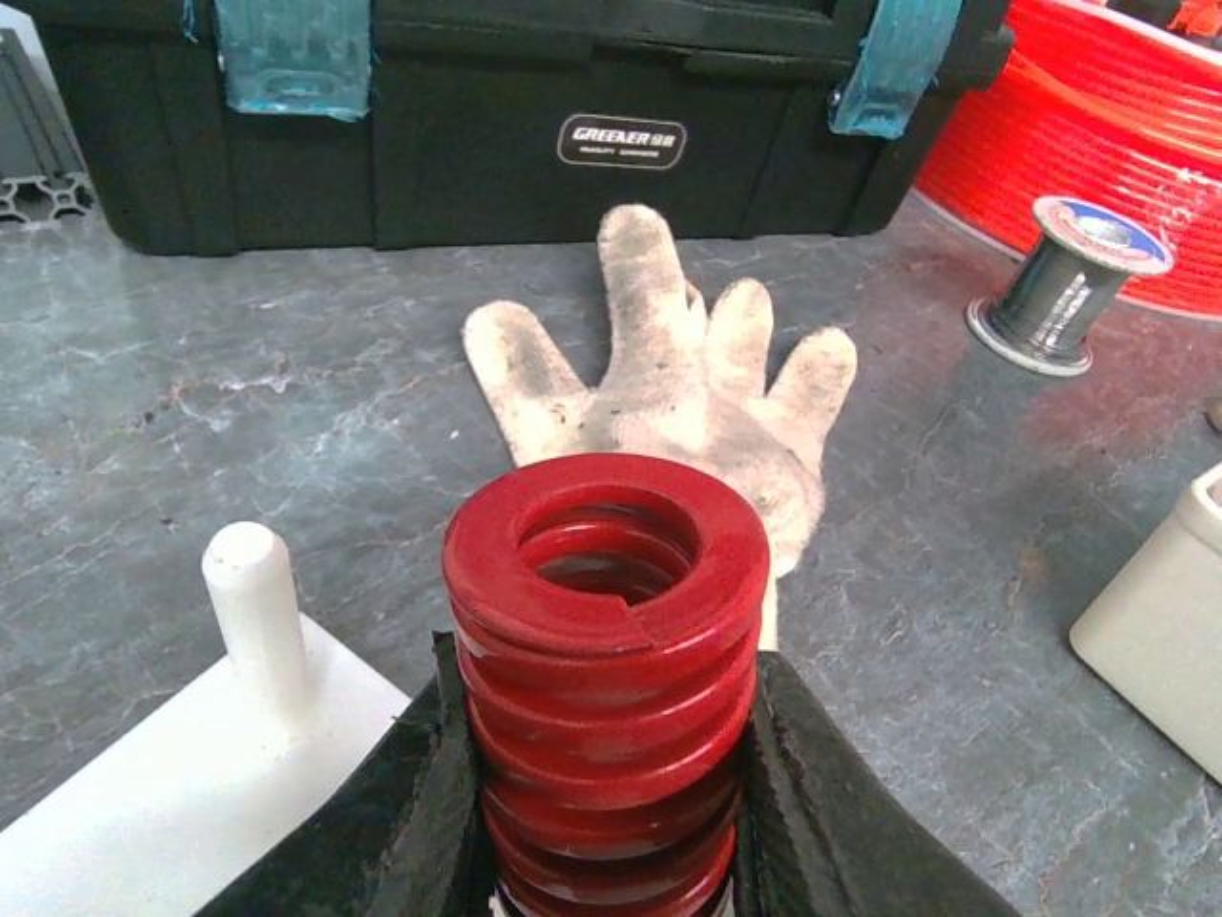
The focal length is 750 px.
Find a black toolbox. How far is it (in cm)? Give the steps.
Position in the image: (516, 134)
Edges: (75, 127), (944, 127)
Apparent span = 944 - 75 = 869 px
Real span: about 38.4 cm
Distance = focal length * real span / apparent span = 750 * 38.4 / 869 = 33.1 cm
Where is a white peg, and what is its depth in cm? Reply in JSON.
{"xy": [254, 608], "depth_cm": 14.7}
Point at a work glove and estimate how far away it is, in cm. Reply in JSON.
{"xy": [669, 402], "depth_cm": 25.1}
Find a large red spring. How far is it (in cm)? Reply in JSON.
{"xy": [608, 631], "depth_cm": 6.6}
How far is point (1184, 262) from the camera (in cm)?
42.7
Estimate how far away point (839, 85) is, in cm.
34.7
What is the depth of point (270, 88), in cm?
25.8
